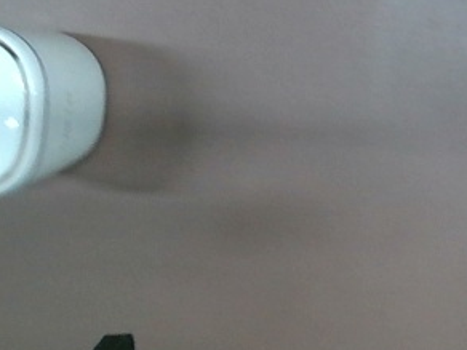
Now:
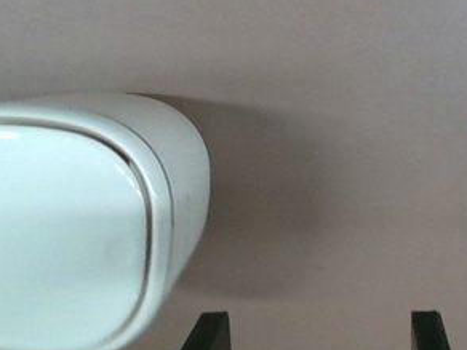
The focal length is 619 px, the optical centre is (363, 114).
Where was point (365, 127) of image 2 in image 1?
[224, 59]
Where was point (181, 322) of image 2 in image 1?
[86, 210]
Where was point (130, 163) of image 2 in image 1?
[16, 60]
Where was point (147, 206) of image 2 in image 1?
[26, 91]
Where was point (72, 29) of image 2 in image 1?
out of view
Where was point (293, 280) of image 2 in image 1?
[171, 178]
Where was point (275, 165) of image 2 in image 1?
[157, 88]
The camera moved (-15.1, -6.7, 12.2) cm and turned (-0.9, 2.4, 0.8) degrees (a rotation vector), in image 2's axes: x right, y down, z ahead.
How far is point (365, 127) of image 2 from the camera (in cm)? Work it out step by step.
Match in image 1: (224, 59)
Lens distortion: small
Without the rotation = (224, 59) rotated by (0.9, -2.4, -0.8) degrees = (195, 51)
Shift in x = 195 - 365 = -170 px
Pixels from centre = 195 - 363 = -168 px
Depth = (focal length * move right - pixels from centre * move ahead) / shift = (619 * (-15.1) - (-168) * 12.2) / (-170) = (-9346.9 - (-2049.6)) / (-170) = -7297.3 / (-170) = 42.9 cm
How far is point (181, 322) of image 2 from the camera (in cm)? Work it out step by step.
Match in image 1: (86, 210)
Lens distortion: small
Without the rotation = (86, 210) rotated by (0.9, -2.4, -0.8) degrees = (56, 206)
Shift in x = 56 - 181 = -125 px
Pixels from centre = 56 - 363 = -307 px
Depth = (focal length * move right - pixels from centre * move ahead) / shift = (619 * (-15.1) - (-307) * 12.2) / (-125) = (-9346.9 - (-3745.4)) / (-125) = -5601.5 / (-125) = 44.8 cm
